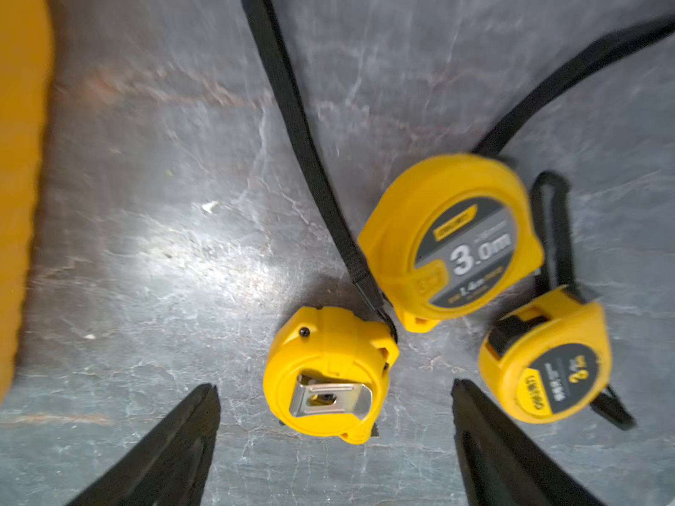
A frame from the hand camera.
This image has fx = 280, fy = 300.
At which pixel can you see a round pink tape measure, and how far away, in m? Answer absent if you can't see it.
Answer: absent
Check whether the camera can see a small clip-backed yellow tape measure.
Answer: yep
